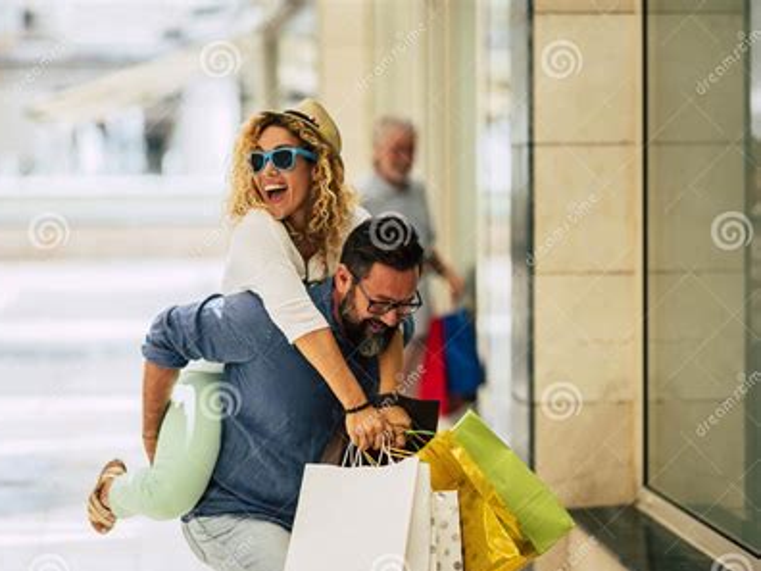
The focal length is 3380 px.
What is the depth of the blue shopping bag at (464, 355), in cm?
1432.8
